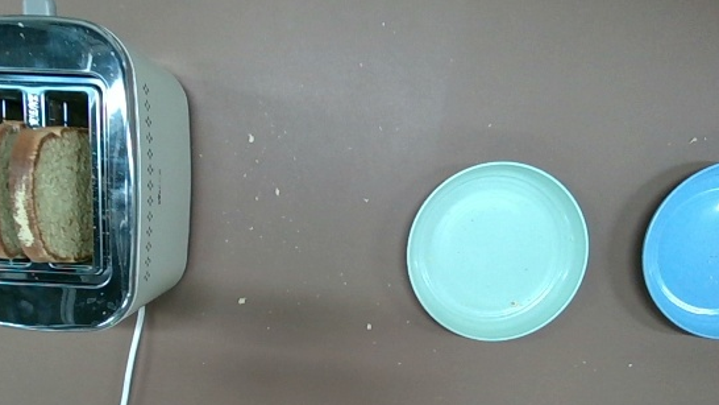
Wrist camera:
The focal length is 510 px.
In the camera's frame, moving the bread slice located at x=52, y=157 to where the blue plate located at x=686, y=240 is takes 60.4 cm to the right, 5.1 cm down and 18.1 cm forward.
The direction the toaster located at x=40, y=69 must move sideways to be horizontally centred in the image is right.
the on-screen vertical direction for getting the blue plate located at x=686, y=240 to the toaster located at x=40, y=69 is up
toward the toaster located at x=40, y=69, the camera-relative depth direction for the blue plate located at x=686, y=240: closer
